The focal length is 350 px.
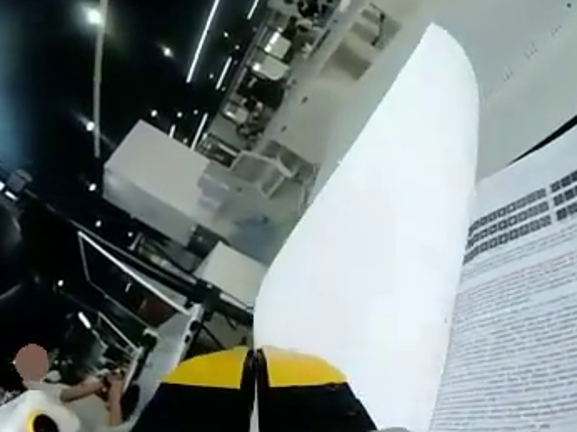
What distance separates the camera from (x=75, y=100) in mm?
3237

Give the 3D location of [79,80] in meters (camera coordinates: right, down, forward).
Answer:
(-2.194, -1.432, 3.062)

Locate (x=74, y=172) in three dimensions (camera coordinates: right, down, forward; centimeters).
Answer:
(-282.0, -55.5, 402.5)

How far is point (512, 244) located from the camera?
22.0 centimetres

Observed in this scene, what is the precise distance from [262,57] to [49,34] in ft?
10.16

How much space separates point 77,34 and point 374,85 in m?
3.13

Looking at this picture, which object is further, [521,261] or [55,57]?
[55,57]

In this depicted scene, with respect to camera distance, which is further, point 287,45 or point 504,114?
point 287,45

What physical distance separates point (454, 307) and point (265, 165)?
315.2 cm

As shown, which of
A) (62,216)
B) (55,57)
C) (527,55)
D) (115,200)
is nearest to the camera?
(527,55)

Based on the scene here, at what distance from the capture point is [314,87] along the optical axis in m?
2.53

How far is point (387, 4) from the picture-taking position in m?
1.90

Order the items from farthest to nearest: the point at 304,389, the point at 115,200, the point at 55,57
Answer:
the point at 115,200
the point at 55,57
the point at 304,389

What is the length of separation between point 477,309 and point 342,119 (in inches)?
32.28

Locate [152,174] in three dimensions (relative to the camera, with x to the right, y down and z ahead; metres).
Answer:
(-1.796, -0.548, 4.412)

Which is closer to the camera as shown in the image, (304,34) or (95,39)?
(95,39)

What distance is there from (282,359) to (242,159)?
11.159 feet

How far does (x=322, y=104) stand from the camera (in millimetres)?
2544

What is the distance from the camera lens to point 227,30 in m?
4.91

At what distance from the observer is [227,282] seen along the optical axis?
200.8cm

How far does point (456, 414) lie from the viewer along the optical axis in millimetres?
185

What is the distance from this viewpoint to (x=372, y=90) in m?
0.83

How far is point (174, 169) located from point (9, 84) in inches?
99.55
